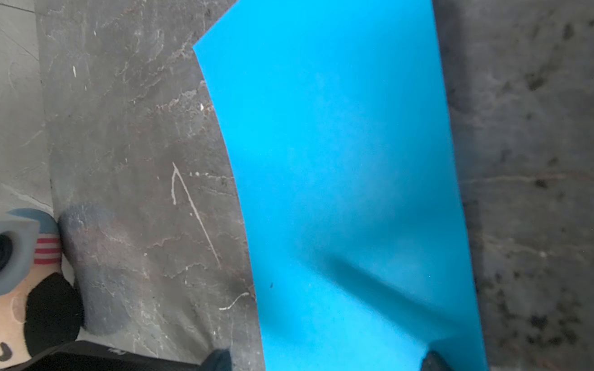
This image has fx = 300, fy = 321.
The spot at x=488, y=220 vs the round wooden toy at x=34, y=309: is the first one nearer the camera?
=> yes
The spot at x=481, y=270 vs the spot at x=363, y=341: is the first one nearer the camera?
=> yes
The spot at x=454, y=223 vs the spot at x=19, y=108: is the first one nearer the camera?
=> yes
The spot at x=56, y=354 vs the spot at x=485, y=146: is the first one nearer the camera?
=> no
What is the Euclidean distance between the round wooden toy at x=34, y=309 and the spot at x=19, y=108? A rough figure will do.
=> approximately 28 centimetres
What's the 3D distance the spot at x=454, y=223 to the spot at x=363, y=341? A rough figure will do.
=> approximately 5 centimetres
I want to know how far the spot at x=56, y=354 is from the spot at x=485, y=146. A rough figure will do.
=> approximately 22 centimetres
